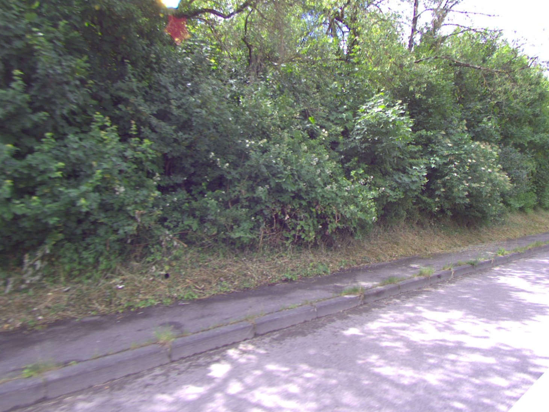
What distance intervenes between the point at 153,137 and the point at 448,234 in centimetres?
929

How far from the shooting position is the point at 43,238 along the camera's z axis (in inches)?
171

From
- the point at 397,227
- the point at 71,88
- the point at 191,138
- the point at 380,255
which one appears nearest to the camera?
the point at 71,88

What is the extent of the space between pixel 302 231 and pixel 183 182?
2555mm

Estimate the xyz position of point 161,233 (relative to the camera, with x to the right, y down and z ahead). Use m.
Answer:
(-1.69, 0.39, 5.54)

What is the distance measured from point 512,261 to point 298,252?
18.3 ft

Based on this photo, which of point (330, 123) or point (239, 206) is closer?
point (239, 206)

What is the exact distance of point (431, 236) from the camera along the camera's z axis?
35.8 feet

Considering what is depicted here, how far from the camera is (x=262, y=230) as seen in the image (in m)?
6.56

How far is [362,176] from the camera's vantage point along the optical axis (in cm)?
840

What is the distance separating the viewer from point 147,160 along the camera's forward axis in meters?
5.60

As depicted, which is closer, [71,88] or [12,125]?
[12,125]

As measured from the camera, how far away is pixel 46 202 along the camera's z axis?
4.14m

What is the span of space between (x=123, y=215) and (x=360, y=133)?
5.39m

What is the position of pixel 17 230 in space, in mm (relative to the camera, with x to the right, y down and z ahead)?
(-2950, 274, 4278)

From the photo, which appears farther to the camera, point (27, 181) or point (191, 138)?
point (191, 138)

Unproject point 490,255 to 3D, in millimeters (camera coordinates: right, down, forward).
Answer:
(5101, 1110, 8883)

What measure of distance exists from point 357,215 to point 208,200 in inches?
116

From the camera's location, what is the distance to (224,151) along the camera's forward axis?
6235 millimetres

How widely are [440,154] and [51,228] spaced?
383 inches

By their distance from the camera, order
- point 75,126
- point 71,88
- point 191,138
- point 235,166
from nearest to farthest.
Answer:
point 71,88, point 75,126, point 191,138, point 235,166

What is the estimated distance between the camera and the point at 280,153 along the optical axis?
23.7ft

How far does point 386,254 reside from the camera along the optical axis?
860 cm
